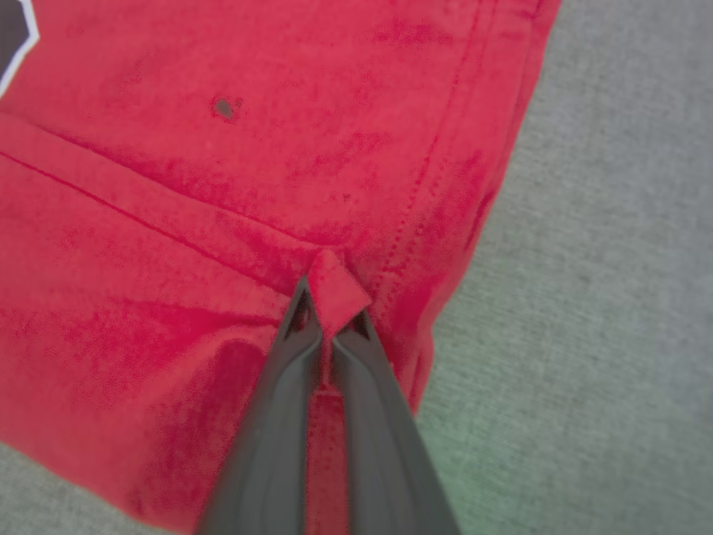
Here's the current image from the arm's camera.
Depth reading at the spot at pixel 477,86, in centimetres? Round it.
Somewhere near 11 cm.

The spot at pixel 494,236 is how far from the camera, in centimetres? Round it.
Around 11 cm.

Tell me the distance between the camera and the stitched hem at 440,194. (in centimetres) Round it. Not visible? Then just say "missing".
Estimated at 10 cm.

